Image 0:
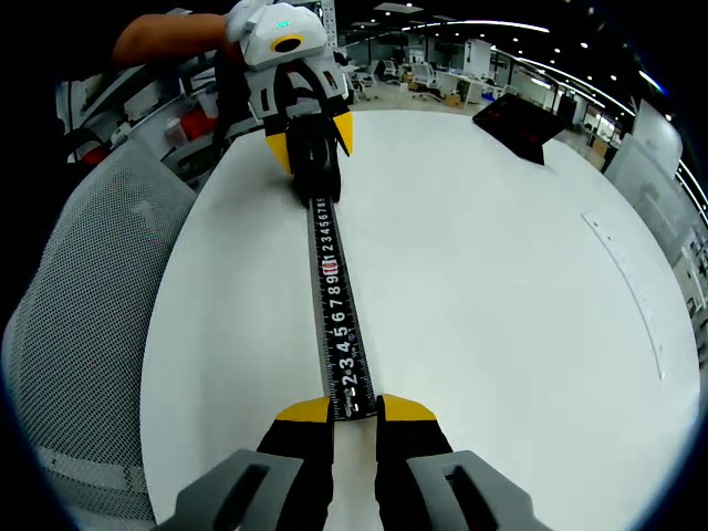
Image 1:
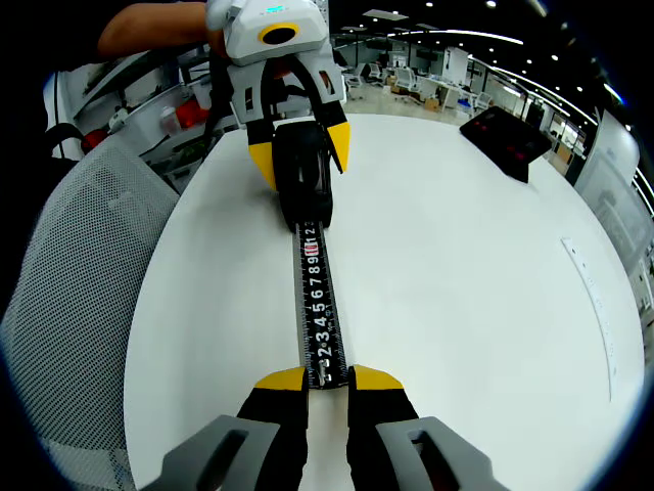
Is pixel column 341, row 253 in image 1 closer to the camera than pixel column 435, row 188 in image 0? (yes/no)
yes

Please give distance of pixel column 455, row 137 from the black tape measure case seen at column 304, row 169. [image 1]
404 mm

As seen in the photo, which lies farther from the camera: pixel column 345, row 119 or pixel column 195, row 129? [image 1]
pixel column 195, row 129

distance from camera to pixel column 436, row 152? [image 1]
295 mm

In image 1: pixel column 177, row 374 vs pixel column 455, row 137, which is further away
pixel column 455, row 137

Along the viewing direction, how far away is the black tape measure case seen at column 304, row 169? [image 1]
159 mm

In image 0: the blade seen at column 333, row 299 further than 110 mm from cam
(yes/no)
yes

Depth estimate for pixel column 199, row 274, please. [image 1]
170 mm

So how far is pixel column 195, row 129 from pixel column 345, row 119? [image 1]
1053 mm

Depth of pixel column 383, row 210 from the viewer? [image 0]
219 mm

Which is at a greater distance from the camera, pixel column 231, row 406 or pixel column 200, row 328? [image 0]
pixel column 200, row 328

